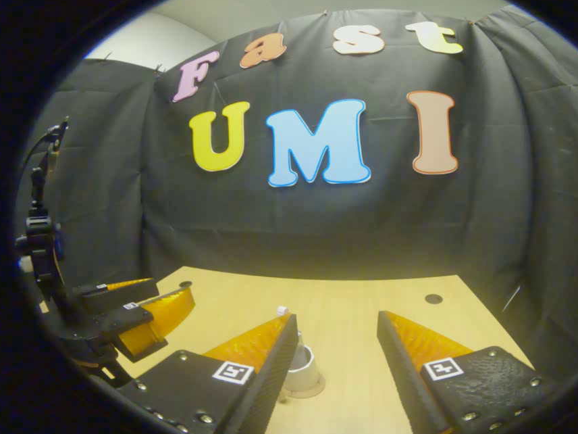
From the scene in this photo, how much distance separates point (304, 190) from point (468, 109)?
0.661m

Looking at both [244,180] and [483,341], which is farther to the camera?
[244,180]

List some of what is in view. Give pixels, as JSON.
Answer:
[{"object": "slim pale stick", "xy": [300, 339]}, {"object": "round tan coaster", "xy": [313, 391]}]

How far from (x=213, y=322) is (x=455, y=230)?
2.685ft

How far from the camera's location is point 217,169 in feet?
2.821

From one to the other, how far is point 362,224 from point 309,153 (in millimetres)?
322

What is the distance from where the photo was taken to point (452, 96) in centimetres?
45.0

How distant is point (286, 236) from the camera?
31.40 inches

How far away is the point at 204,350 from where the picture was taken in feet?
1.302

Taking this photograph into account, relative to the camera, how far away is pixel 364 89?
572 millimetres

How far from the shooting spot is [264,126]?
0.755 metres

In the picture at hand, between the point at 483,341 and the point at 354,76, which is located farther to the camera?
the point at 354,76

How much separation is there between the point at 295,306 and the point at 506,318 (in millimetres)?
877

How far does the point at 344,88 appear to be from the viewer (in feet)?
1.967

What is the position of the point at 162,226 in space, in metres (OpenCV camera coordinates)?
(-0.670, 0.050, 0.991)

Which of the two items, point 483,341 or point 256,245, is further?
point 256,245

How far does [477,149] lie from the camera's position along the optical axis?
1.510 ft

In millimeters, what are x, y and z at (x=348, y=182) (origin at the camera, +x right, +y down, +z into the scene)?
(185, -126, 655)
